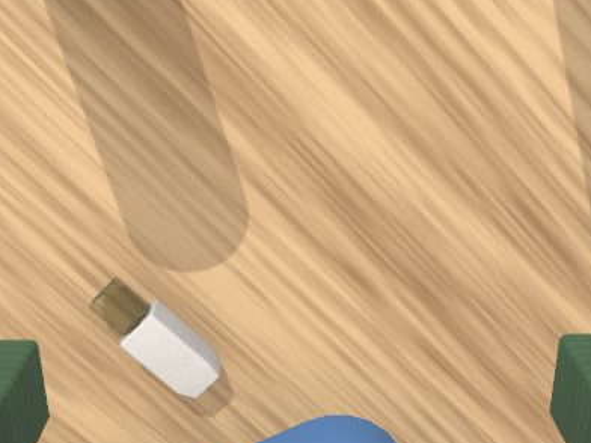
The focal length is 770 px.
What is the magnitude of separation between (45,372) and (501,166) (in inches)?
6.54

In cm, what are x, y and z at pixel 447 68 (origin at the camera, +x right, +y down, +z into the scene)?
(4.5, -4.6, 23.2)

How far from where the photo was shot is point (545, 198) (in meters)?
0.246

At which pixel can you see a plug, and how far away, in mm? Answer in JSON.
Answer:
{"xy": [159, 339], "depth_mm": 244}

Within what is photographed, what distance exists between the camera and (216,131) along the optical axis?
0.776ft

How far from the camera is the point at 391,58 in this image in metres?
0.231

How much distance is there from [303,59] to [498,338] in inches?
4.52

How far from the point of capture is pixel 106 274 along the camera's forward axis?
0.824 feet

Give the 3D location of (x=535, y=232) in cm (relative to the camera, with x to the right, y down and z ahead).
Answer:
(7.8, 0.4, 25.0)

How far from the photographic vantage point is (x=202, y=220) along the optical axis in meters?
0.246

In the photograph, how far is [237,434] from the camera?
0.893 feet

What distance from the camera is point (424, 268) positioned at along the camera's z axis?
0.830 feet

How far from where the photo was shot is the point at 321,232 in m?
0.248
